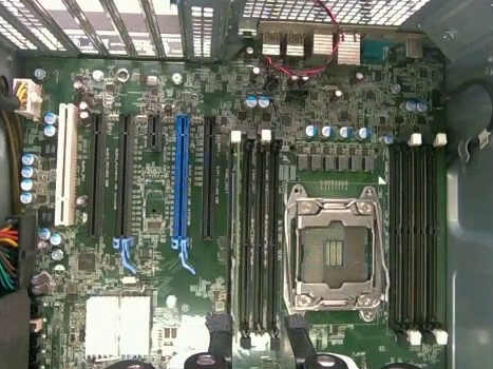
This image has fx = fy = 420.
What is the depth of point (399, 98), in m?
0.33
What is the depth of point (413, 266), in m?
0.32
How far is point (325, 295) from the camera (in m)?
0.31
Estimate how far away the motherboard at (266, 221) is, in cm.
31.8
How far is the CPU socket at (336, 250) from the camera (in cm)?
31.4
